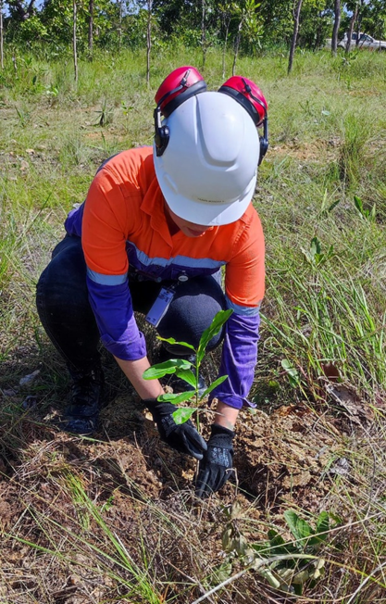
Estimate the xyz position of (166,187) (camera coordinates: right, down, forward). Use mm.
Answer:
(-67, -287, 1298)

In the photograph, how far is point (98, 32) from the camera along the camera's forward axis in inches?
578

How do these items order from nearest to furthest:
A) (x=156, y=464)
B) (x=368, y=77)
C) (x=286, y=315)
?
(x=156, y=464), (x=286, y=315), (x=368, y=77)

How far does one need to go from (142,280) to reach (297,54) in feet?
36.4

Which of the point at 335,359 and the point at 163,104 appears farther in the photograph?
the point at 335,359

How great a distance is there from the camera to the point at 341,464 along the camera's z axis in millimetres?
1436

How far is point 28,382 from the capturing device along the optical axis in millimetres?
1857

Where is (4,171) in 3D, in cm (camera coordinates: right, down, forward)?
(-117, -81, 321)

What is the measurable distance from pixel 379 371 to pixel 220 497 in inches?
24.7

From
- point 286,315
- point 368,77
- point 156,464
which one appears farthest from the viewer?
point 368,77

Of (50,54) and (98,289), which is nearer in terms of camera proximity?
(98,289)

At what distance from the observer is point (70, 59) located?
7.62 meters

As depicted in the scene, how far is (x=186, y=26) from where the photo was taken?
18219 millimetres

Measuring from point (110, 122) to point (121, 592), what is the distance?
413 centimetres

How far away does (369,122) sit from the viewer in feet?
12.3

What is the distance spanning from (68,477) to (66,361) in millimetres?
426

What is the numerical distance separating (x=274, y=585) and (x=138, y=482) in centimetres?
55

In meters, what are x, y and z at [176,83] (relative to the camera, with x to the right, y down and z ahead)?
(-0.04, -0.53, 1.26)

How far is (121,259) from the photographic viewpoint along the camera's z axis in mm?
1438

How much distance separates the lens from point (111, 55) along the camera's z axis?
884 cm

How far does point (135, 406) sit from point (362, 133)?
96.9 inches

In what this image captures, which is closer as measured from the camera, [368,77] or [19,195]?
[19,195]

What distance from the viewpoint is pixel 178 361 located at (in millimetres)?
1109
